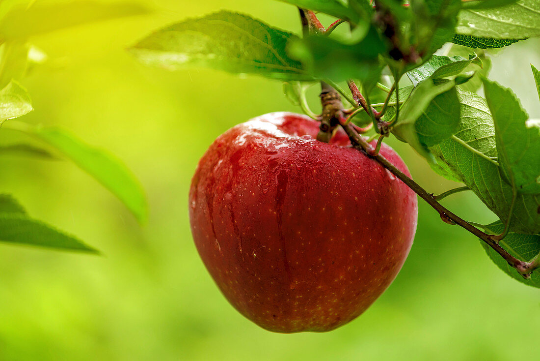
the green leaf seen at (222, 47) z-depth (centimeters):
20.9
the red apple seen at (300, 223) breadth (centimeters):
7.6
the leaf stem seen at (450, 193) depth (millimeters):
240
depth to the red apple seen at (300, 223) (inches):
9.7
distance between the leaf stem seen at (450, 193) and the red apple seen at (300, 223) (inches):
2.1
